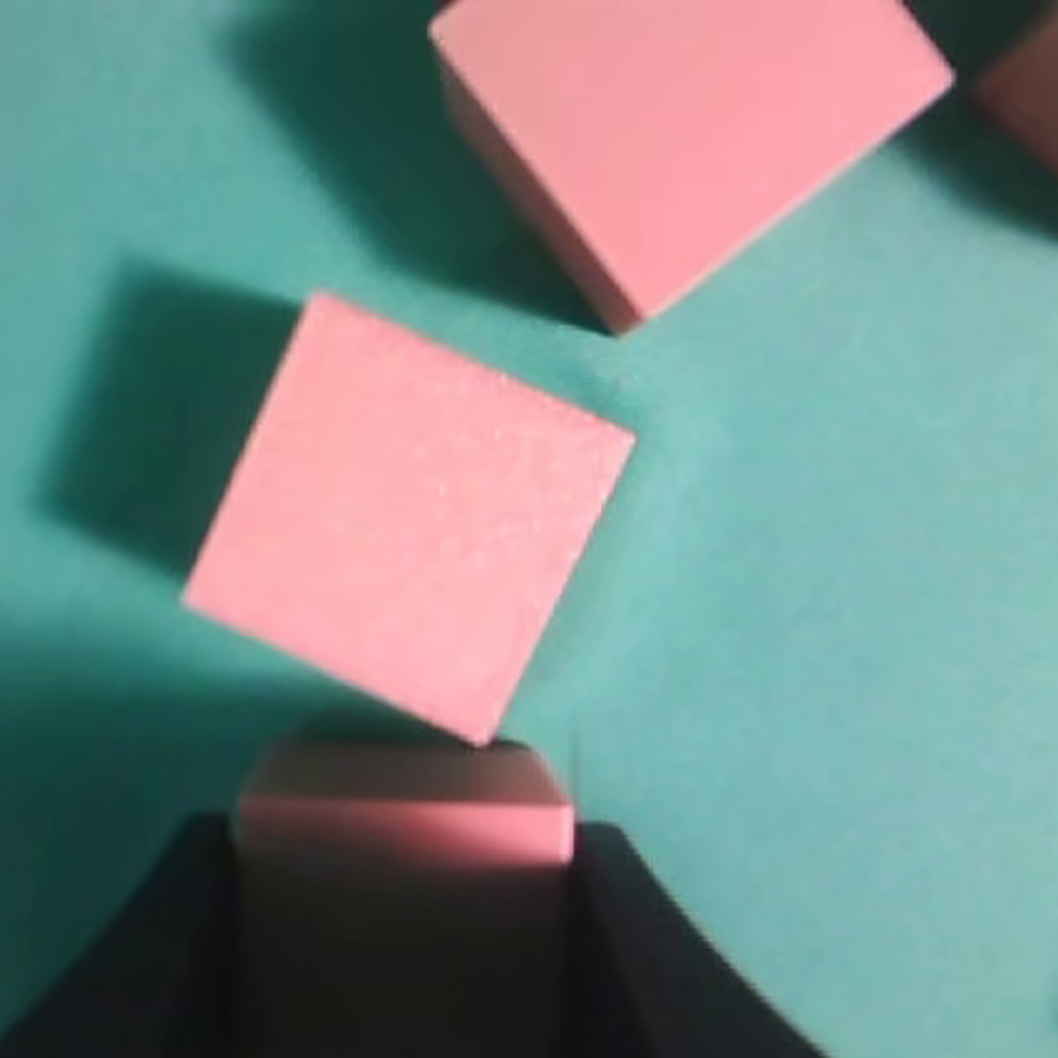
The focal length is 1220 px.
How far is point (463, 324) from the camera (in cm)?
13.2
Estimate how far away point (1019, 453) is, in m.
0.129
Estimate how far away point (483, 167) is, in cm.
13.0
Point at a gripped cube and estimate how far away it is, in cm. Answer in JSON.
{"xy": [403, 868], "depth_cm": 10.7}
